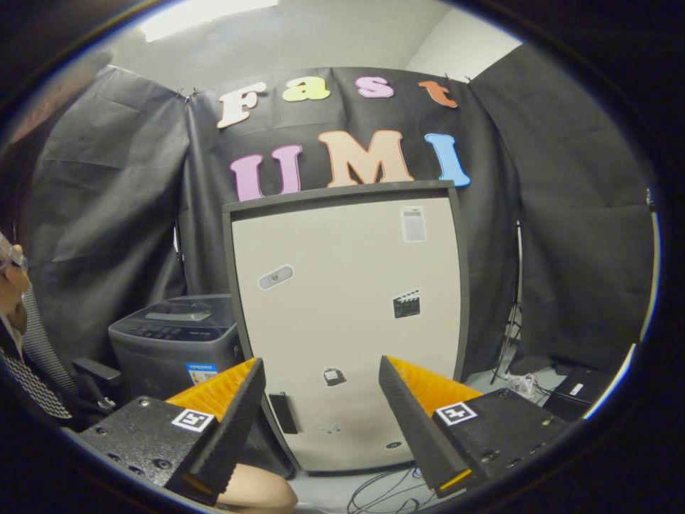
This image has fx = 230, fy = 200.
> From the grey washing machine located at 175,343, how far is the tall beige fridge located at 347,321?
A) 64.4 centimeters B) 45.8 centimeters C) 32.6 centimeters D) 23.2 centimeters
C
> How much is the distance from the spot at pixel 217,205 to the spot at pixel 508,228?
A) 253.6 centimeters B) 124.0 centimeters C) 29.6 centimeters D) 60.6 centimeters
B
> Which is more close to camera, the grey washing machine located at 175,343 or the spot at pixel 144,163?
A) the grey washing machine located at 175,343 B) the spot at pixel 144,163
A
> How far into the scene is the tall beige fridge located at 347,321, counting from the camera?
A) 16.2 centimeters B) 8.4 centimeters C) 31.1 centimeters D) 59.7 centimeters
C
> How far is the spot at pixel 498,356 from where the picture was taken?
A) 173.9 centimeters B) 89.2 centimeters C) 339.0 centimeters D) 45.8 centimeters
B
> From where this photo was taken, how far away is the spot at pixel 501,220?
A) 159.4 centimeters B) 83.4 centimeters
B
